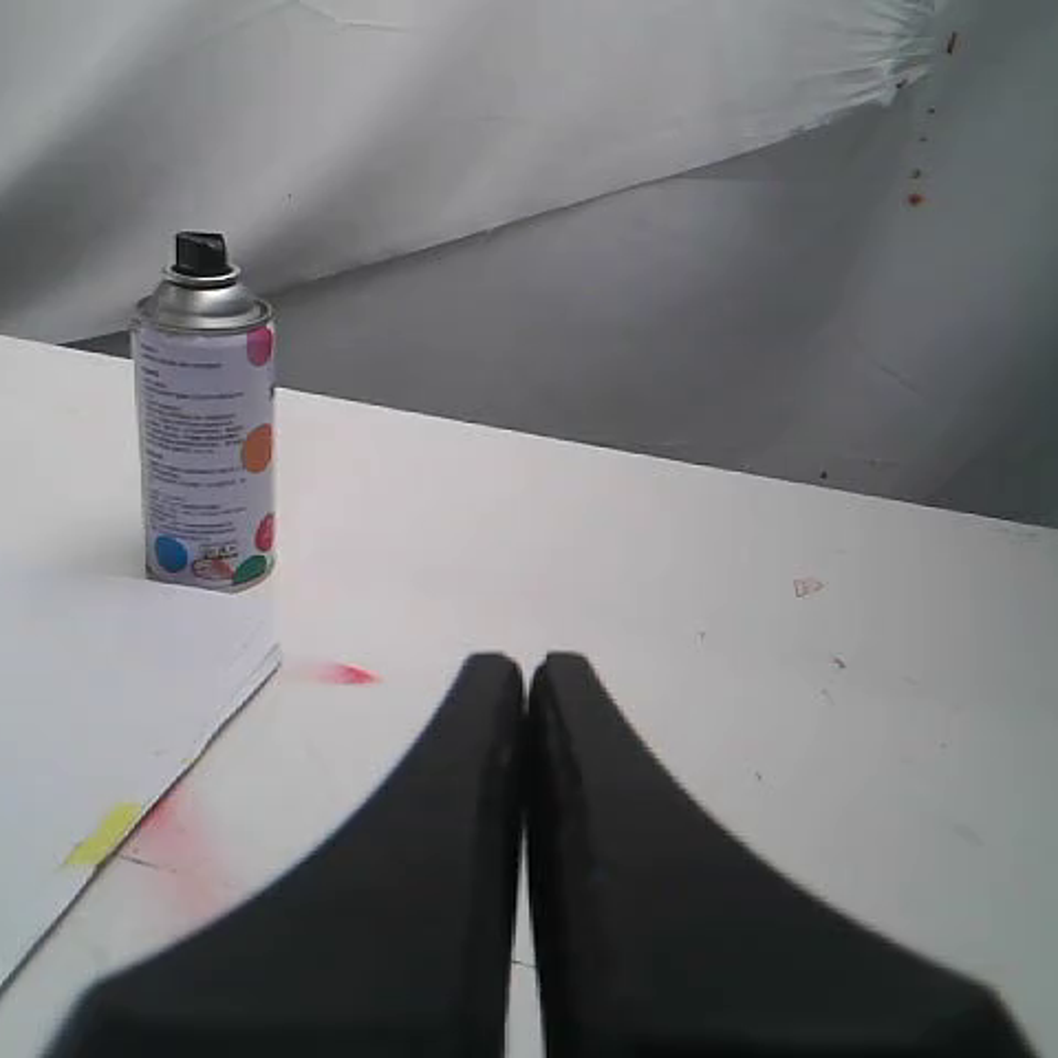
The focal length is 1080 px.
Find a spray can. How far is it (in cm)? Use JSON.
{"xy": [199, 331], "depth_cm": 45.7}
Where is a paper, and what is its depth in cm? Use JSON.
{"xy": [5, 710], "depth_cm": 42.0}
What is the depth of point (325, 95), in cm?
93.7
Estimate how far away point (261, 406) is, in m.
0.487
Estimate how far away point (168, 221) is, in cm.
101.4
